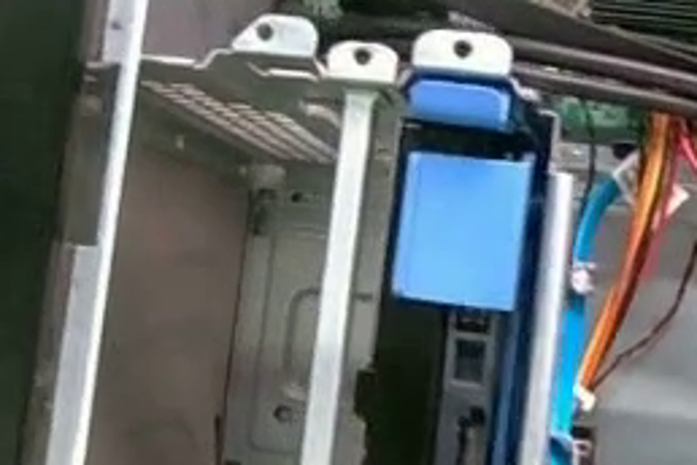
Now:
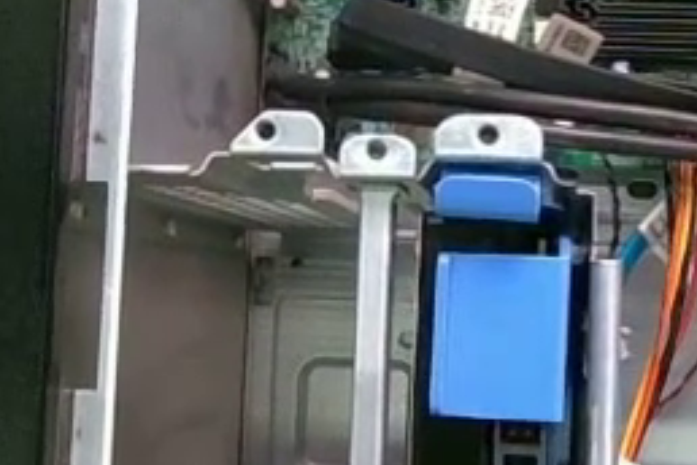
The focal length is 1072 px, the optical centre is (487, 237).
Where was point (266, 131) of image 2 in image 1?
[264, 33]
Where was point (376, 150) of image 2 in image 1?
[361, 56]
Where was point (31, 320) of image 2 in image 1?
[42, 178]
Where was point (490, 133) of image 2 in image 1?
[464, 48]
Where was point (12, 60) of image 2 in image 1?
out of view
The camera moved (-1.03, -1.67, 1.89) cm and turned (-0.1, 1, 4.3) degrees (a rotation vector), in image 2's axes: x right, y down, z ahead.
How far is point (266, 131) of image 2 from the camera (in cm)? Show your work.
Same point in image 1: (264, 33)
Lens distortion: small
Corrected for the turn = (264, 33) rotated by (0.1, -1, -4.3) degrees = (230, 48)
Shift in y = 48 - 131 = -83 px
Pixels from centre = 48 - 237 = -189 px
Depth = (focal length × move down - pixels from centre × move ahead) / shift = (1072 × (-1.67) - (-189) × 1.89) / (-83) = (-1790.24 - (-357.21)) / (-83) = -1433.03 / (-83) = 17.3 cm
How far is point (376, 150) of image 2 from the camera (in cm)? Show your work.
Same point in image 1: (361, 56)
Lens distortion: small
Corrected for the turn = (361, 56) rotated by (0.1, -1, -4.3) degrees = (329, 64)
Shift in y = 64 - 150 = -86 px
Pixels from centre = 64 - 237 = -173 px
Depth = (focal length × move down - pixels from centre × move ahead) / shift = (1072 × (-1.67) - (-173) × 1.89) / (-86) = (-1790.24 - (-326.97)) / (-86) = -1463.27 / (-86) = 17.0 cm
